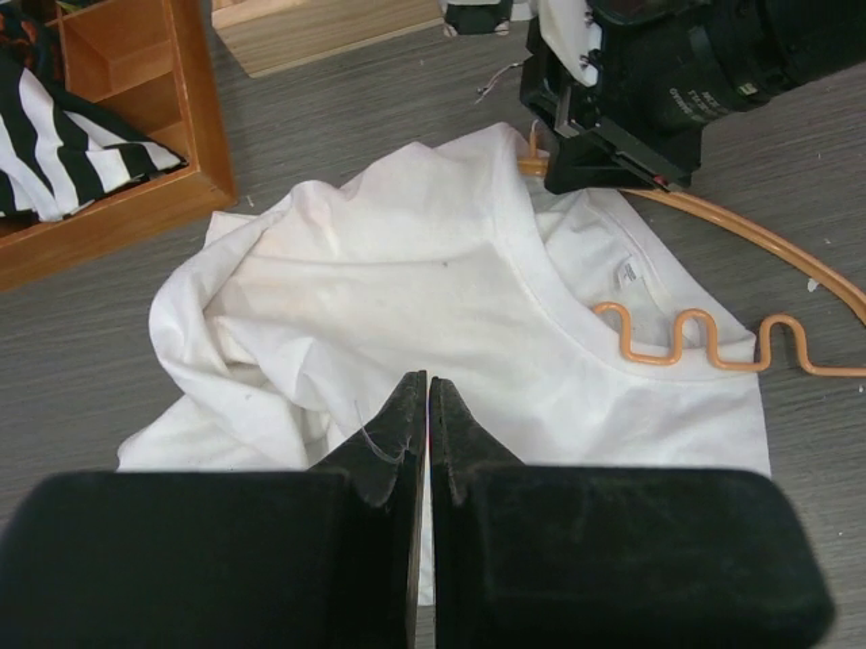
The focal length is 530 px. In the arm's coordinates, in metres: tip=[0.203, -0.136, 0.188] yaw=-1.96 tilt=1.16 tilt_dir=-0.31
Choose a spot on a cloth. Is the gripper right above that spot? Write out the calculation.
Cloth: at (443, 267)
Where the gripper would land: (479, 435)
Offset right in the picture ~ -0.018 m
Offset up in the picture ~ 0.099 m
Picture right, in the arm's axes = (cos(yaw), sin(yaw)) = (cos(-1.96), sin(-1.96)) = (-0.379, -0.925)
Picture up, in the arm's axes = (-sin(yaw), cos(yaw)) = (0.925, -0.379)
Move = offset right * picture right + offset up * picture up = -0.018 * (-0.379, -0.925) + 0.099 * (0.925, -0.379) = (0.098, -0.021) m
Target = tip + move = (0.203, -0.136) + (0.098, -0.021) = (0.301, -0.157) m
Distance to move = sqrt(0.098**2 + (-0.021)**2) = 0.100 m
Lined up (within 0.02 m)? 0.100 >= 0.02, so no
